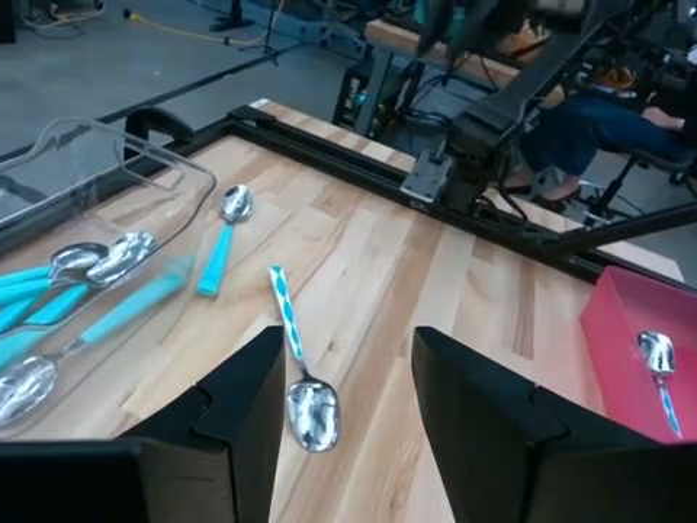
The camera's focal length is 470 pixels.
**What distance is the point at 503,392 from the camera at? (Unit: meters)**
0.074 m.

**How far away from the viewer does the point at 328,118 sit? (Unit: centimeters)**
318.8 cm.

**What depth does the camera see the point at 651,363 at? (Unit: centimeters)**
52.5 cm.

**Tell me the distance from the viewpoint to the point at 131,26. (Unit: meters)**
3.630 m.

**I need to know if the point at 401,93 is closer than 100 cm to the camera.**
No.

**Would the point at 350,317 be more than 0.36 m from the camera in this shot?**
Yes.

